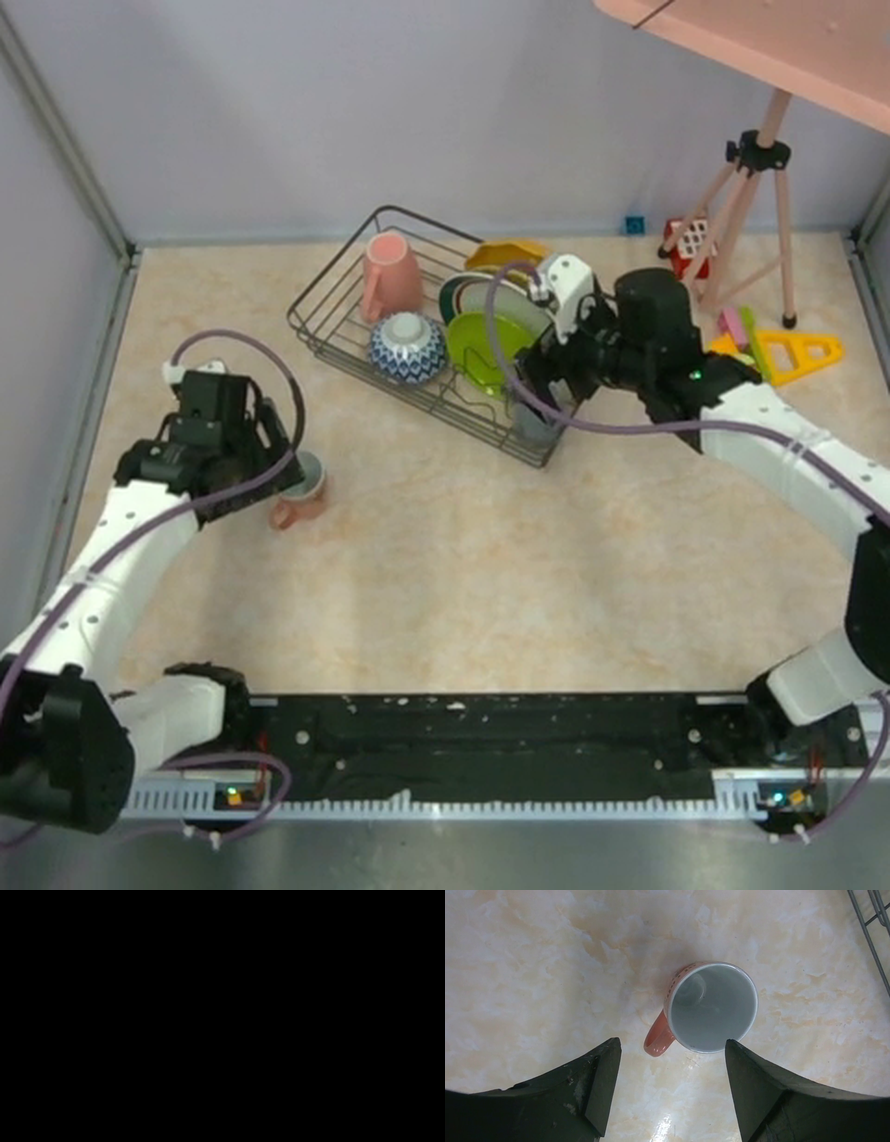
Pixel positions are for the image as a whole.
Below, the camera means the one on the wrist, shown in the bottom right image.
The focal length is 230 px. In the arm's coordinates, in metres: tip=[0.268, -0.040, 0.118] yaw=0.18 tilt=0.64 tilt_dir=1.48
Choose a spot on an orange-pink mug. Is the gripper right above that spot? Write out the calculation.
Orange-pink mug: at (712, 1007)
Where the gripper would land: (653, 1010)
Gap right in the picture ≈ 0.055 m
Gap up in the picture ≈ 0.008 m
Picture right, in the arm's axes = (cos(yaw), sin(yaw)) = (cos(0.18), sin(0.18)) = (0.984, 0.179)
Picture up, in the arm's axes = (-sin(yaw), cos(yaw)) = (-0.179, 0.984)
Move = gap right × picture right + gap up × picture up = 0.055 × (0.984, 0.179) + 0.008 × (-0.179, 0.984) = (0.053, 0.018) m
Goal = tip + move = (0.268, -0.040) + (0.053, 0.018) = (0.321, -0.022) m
Distance to move = √(0.053² + 0.018²) = 0.056 m
Lined up (within 0.02 m)? 0.056 ≥ 0.02, so no
